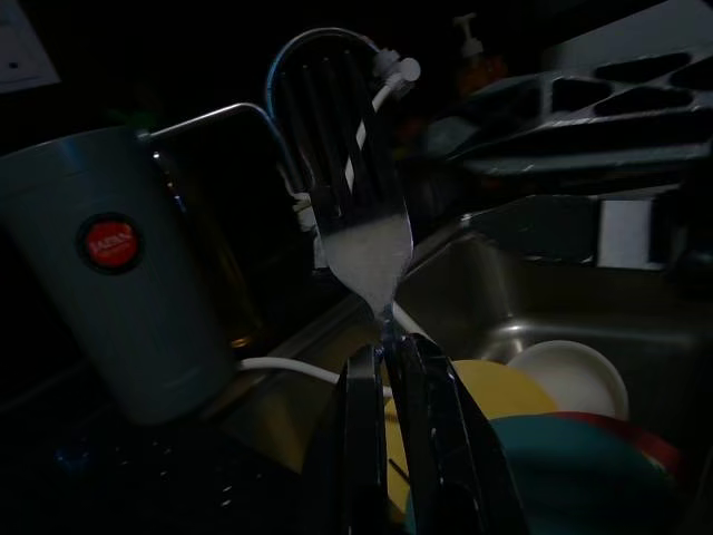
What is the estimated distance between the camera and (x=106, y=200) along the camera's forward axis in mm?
337

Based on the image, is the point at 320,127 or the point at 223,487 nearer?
the point at 320,127

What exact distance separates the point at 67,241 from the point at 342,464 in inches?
13.25

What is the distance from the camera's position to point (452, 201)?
28.63 inches

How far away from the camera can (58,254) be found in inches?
13.00

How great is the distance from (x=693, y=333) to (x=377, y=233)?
57.4cm

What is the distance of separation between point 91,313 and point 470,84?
595mm

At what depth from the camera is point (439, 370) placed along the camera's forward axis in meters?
0.090

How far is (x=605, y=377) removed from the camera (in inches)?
19.04

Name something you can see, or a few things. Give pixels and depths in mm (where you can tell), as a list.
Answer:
- white bowl (575, 373): 515 mm
- yellow dish (501, 389)
- fork (351, 190): 129 mm

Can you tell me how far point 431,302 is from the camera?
58.8 cm

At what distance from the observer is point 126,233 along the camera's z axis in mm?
345

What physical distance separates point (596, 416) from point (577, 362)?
71 millimetres

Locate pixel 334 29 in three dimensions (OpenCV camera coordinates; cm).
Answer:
(-3.0, -28.2, 52.8)

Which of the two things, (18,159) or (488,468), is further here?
(18,159)

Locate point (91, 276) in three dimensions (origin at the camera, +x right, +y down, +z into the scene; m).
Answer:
(-0.203, 0.007, 0.337)

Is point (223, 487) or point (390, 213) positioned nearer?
point (390, 213)

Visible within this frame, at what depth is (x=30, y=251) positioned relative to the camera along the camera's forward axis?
1.091 feet
